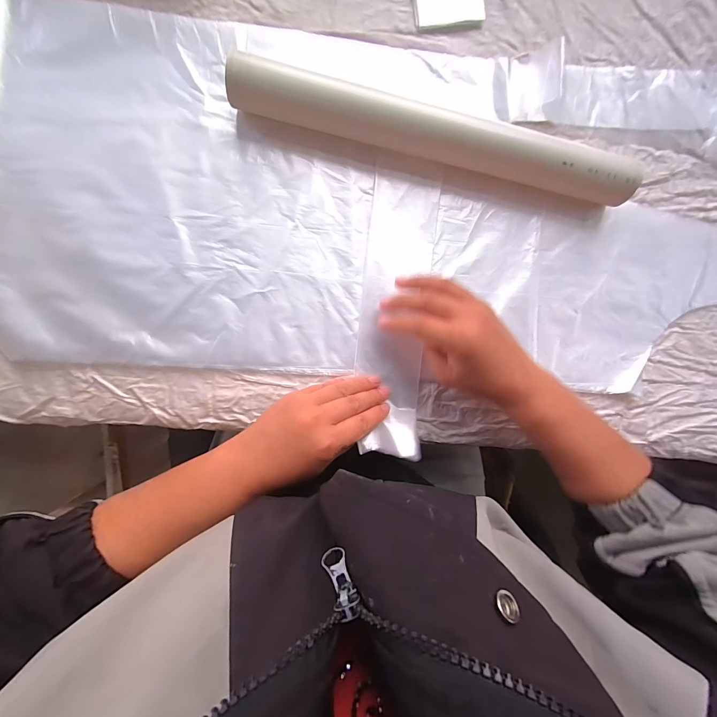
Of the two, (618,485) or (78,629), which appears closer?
(78,629)

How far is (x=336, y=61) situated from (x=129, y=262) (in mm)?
259

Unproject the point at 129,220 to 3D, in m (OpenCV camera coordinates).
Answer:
(-0.201, -0.121, 0.294)

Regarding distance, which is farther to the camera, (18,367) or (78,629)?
(18,367)

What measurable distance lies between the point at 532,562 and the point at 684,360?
0.920 ft

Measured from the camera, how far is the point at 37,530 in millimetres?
217

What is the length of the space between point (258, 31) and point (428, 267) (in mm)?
260

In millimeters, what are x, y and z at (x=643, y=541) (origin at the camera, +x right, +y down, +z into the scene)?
(200, 128, 234)

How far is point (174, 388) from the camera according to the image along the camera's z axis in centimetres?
30.3

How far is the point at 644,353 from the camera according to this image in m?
0.33

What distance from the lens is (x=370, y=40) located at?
307mm

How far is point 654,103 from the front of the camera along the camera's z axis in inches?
12.93

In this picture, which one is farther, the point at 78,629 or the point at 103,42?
the point at 103,42

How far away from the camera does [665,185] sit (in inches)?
13.25

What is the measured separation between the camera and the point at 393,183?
31.3 cm

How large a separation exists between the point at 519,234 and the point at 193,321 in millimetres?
317

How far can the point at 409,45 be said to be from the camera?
12.25 inches

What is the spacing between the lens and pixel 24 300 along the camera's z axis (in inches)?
11.25

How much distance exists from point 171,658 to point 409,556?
0.12m

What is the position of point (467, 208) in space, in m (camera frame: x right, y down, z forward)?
(0.104, -0.143, 0.319)

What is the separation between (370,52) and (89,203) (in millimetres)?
284

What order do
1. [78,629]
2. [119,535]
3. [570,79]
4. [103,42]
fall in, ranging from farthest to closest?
[570,79] > [103,42] > [119,535] > [78,629]

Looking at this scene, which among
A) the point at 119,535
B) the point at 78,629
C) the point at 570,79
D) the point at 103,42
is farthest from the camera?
the point at 570,79
